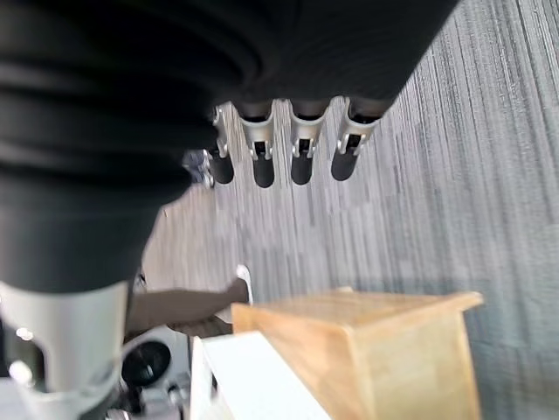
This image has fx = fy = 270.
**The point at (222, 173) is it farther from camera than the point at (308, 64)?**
yes

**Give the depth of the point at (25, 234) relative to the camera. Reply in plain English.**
Roughly 5.9 centimetres from the viewpoint.

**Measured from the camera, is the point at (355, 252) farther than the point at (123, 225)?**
yes

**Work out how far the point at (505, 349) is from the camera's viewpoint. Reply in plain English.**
57.8 centimetres, roughly.

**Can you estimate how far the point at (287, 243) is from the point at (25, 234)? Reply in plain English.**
About 114.5 centimetres.

